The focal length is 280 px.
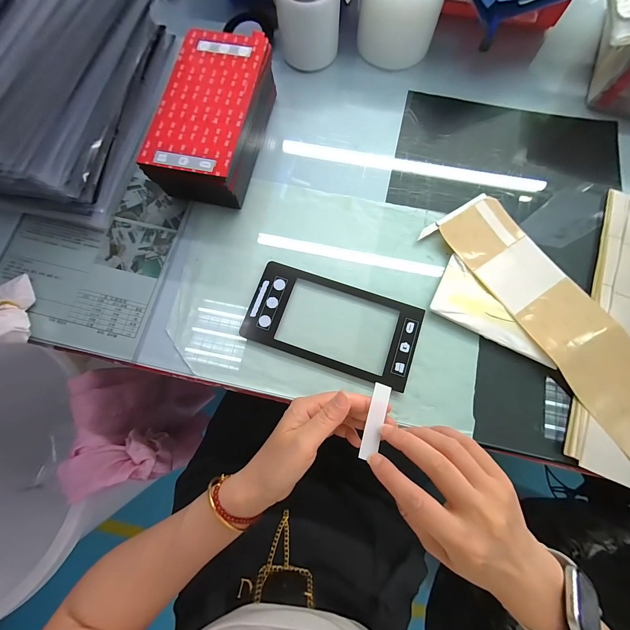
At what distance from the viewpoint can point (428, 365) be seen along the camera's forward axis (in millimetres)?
326

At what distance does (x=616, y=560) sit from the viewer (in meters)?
0.661

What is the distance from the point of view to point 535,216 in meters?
1.043

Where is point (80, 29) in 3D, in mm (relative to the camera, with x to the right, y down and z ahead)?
(-257, -313, 309)

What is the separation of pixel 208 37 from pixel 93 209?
258 millimetres

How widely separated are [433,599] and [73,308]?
0.798m

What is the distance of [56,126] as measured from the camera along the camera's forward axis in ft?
1.005

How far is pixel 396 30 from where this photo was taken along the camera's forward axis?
41.6 centimetres

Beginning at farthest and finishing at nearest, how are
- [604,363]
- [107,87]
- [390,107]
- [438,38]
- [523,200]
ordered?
[523,200] > [390,107] > [438,38] > [107,87] > [604,363]

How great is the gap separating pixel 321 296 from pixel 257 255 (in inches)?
3.83

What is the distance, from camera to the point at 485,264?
0.342 m

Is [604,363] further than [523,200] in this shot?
No

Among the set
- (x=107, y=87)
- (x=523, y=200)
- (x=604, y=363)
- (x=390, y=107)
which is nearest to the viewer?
(x=604, y=363)

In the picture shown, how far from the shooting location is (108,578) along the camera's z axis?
0.246 metres

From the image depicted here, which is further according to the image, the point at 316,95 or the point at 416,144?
the point at 316,95

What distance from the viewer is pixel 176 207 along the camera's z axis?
0.382 m

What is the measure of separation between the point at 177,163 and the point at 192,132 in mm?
44

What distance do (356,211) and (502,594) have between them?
39.7 cm

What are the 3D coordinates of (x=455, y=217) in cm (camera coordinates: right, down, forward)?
(17.8, -12.4, 35.7)

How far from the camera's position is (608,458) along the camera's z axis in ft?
0.950

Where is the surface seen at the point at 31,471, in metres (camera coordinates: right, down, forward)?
(-0.769, 0.425, 0.766)

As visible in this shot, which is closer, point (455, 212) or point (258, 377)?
point (258, 377)
